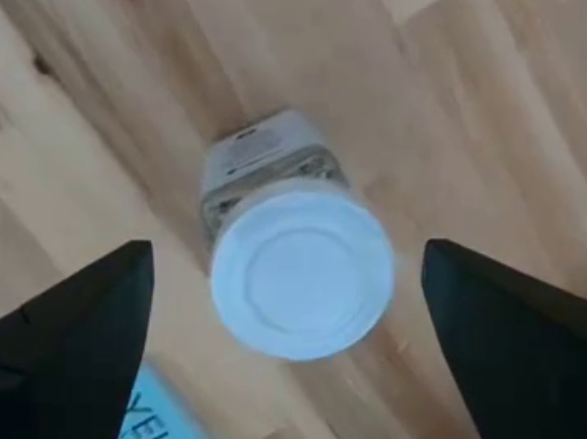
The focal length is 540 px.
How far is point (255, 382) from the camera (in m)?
0.26
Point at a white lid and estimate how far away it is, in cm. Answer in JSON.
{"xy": [298, 268], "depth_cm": 12.8}
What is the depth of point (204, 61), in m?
0.22
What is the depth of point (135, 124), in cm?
22.7
